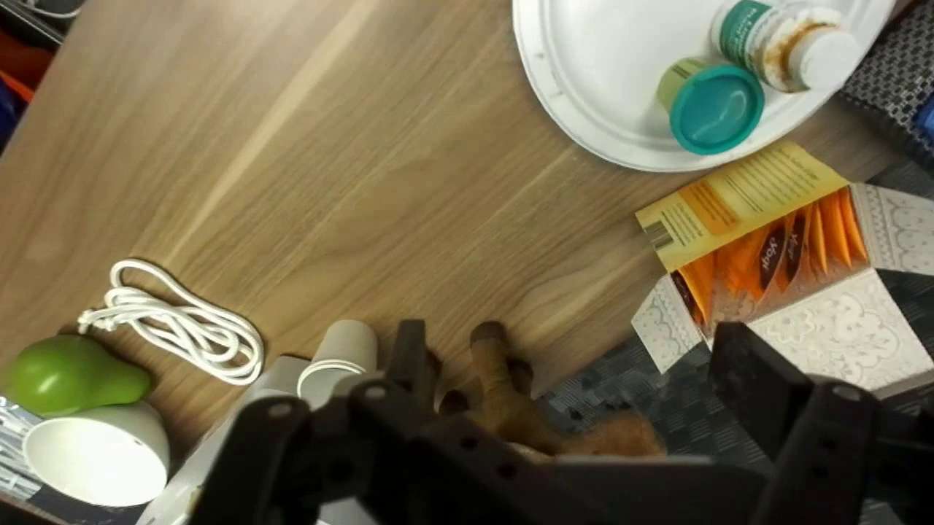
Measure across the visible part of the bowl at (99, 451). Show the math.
True span ≈ 12.2 cm
Edge pixels: (30, 468), (169, 450)
Span in pixels = √((169 - 30)² + (468 - 450)²) = 140 px
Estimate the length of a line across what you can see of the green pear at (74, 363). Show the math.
True span ≈ 6.6 cm
Edge pixels: (69, 333), (83, 411)
Span in pixels = √((83 - 69)² + (411 - 333)²) = 79 px
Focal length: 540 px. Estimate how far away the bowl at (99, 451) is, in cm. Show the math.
Distance from the camera = focal length · true span / span in pixels = 540 · 12.2 / 140 = 47.1 cm
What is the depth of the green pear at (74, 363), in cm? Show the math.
Distance from the camera = focal length · true span / span in pixels = 540 · 6.6 / 79 = 45.1 cm
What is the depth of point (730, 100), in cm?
30.6
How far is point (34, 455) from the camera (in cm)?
47.7
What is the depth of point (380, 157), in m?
0.381
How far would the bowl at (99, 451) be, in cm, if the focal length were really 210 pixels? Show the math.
Distance from the camera = focal length · true span / span in pixels = 210 · 12.2 / 140 = 18.3 cm
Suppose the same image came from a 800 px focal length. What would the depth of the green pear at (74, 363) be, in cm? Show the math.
Distance from the camera = focal length · true span / span in pixels = 800 · 6.6 / 79 = 66.8 cm
